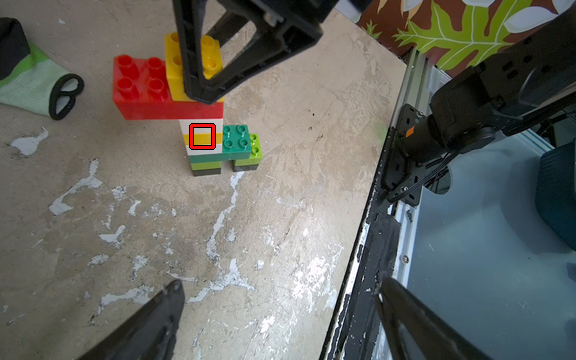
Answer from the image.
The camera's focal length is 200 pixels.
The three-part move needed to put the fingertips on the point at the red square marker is 70 millimetres to the left, 39 millimetres up and 105 millimetres forward.
